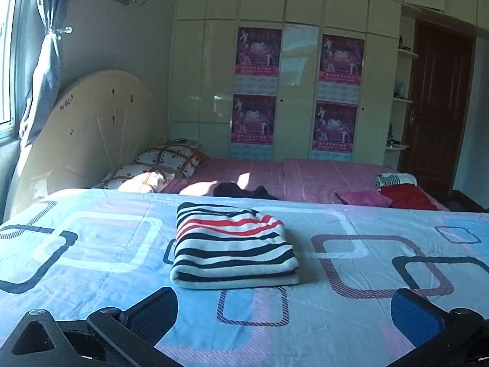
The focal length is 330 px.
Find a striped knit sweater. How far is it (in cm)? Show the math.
Position in the image: (225, 246)
Opposite edges: (176, 244), (293, 253)
Apparent size = sqrt((293 - 176)^2 + (253 - 244)^2) = 117 px
Physical size ≈ 21.0 cm
Depth = focal length * physical size / apparent size = 330 * 21.0 / 117 = 59.2 cm
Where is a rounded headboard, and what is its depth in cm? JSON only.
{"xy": [105, 120], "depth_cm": 153.4}
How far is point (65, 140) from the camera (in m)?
1.177
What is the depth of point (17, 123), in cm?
93.4
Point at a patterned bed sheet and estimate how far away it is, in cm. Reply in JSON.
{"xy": [80, 252], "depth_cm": 56.1}
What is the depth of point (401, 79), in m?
3.128
